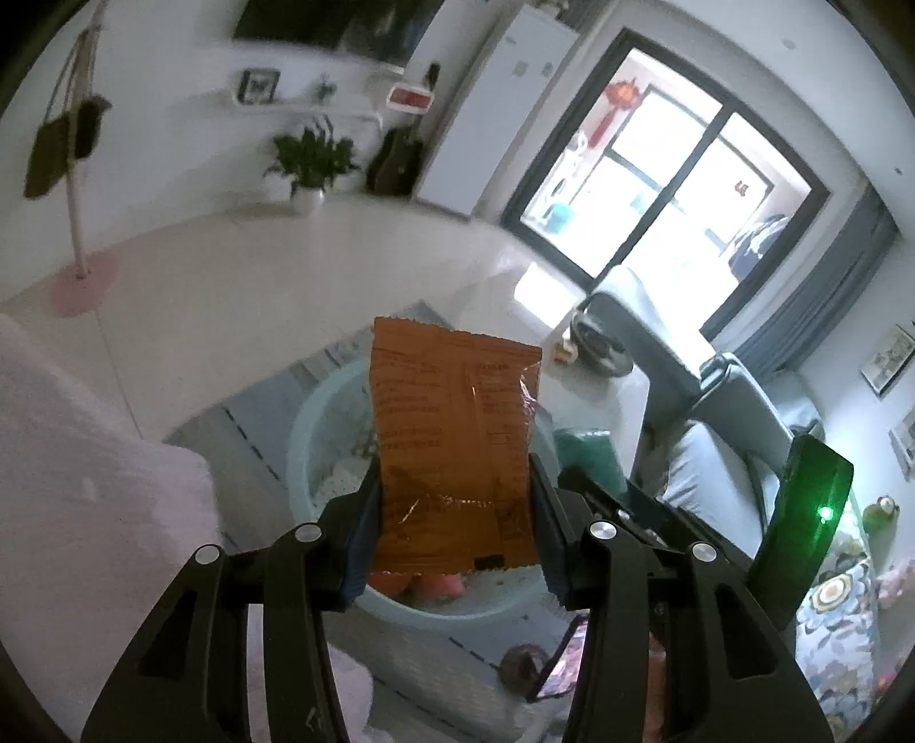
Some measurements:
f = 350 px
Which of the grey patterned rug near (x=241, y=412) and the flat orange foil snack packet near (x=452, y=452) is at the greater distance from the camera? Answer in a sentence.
Comparing the grey patterned rug near (x=241, y=412) with the flat orange foil snack packet near (x=452, y=452), the object at greater depth is the grey patterned rug.
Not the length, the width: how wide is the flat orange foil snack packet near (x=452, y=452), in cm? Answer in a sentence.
The flat orange foil snack packet near (x=452, y=452) is roughly 4.7 cm across.
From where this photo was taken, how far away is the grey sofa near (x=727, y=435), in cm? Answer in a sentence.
The camera sees the grey sofa near (x=727, y=435) at a depth of 126.4 cm.
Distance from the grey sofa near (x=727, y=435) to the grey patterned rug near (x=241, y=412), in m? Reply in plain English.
Straight-line distance, the grey patterned rug near (x=241, y=412) to the grey sofa near (x=727, y=435): 1.787 m.
